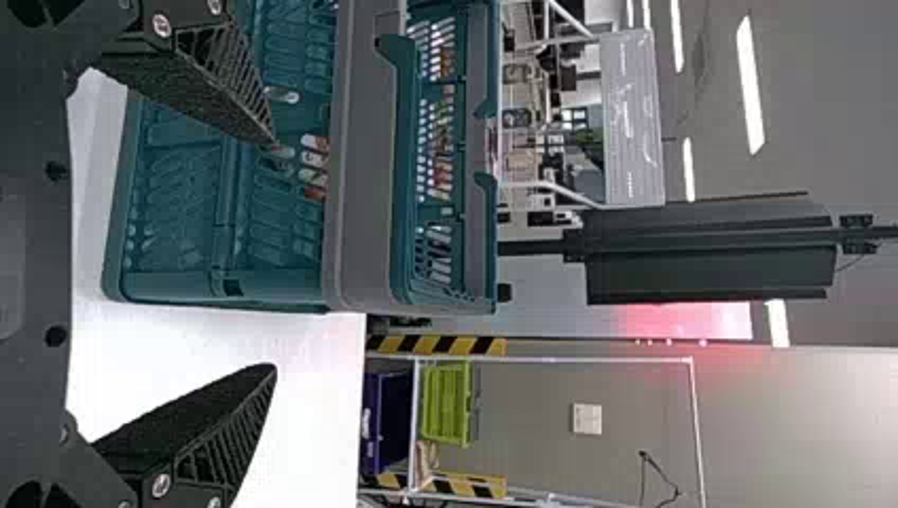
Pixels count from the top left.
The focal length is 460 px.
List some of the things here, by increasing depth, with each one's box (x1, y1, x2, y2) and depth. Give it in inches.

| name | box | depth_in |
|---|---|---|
| teal plastic crate | [104, 0, 337, 311] | 13.3 |
| black metal stand | [500, 193, 898, 305] | 52.8 |
| white metal rack | [500, 0, 667, 210] | 65.1 |
| dark blue plastic crate | [360, 370, 413, 476] | 73.5 |
| lime green plastic crate | [419, 362, 474, 449] | 75.1 |

